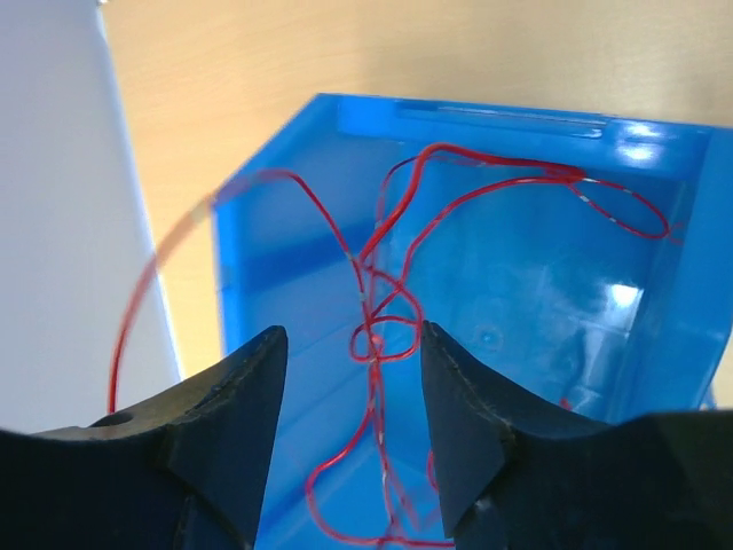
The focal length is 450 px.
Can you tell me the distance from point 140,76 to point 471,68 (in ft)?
0.900

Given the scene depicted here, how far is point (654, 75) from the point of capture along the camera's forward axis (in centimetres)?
17.5

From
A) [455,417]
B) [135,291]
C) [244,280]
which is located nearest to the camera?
[455,417]

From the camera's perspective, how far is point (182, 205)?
1.202 feet

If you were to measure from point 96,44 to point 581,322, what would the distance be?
15.96 inches

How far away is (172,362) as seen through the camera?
0.431 metres

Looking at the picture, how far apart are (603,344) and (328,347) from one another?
0.132 meters

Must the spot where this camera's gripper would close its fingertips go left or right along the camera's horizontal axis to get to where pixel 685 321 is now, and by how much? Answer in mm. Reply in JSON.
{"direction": "right", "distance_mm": 74}

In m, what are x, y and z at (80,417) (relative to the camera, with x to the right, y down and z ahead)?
(-0.236, 0.114, 0.366)

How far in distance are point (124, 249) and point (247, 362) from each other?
335mm

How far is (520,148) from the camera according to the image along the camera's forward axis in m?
0.152

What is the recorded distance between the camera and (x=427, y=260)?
9.84 inches

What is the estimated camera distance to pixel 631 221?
19.0 centimetres

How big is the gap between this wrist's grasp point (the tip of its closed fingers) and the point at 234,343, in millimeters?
57

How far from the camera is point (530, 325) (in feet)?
0.745

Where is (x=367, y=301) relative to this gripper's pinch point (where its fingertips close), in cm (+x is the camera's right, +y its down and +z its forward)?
(0.4, -0.6, 10.3)

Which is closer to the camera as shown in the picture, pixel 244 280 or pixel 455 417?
pixel 455 417

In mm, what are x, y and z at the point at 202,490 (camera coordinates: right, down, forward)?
(-27, 35, 73)

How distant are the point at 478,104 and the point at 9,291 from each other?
34.1cm

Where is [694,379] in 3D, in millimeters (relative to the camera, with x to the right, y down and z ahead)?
(72, 22, 98)

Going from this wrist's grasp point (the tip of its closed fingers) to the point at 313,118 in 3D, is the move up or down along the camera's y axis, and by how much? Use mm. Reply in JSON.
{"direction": "up", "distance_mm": 82}

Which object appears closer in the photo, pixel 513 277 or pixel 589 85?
pixel 589 85

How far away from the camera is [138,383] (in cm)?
40.5

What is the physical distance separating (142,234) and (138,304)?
0.062m

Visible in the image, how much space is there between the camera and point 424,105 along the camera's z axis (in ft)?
0.561

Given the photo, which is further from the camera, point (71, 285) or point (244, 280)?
point (71, 285)

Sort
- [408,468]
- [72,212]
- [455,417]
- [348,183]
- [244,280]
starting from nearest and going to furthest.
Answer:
[455,417] → [244,280] → [348,183] → [408,468] → [72,212]
